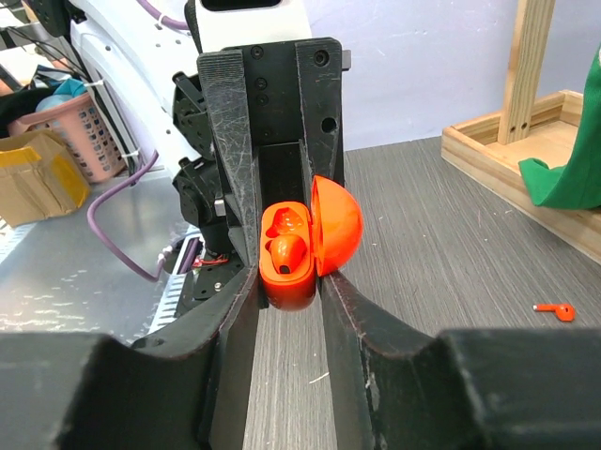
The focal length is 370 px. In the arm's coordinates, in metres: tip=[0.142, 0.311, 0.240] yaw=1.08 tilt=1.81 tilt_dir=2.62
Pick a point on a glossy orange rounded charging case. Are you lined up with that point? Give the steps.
Glossy orange rounded charging case: at (305, 246)
Where the gripper would land if it went straight down: (290, 273)
Gap right in the image ~ 0.008 m
Gap up in the image ~ -0.002 m
Image right, in the arm's axes = (cos(yaw), sin(yaw)) = (cos(1.08), sin(1.08)) = (0.471, 0.882)
Image up, in the arm's axes = (-sin(yaw), cos(yaw)) = (-0.882, 0.471)
Move = gap right * image right + gap up * image up = 0.008 * (0.471, 0.882) + (-0.002) * (-0.882, 0.471) = (0.006, 0.006) m
Goal = tip + move = (0.142, 0.311) + (0.006, 0.006) = (0.148, 0.317) m
Length of the move = sqrt(0.006**2 + 0.006**2) = 0.008 m
Lined up (within 0.02 m)? 0.008 < 0.02, so yes
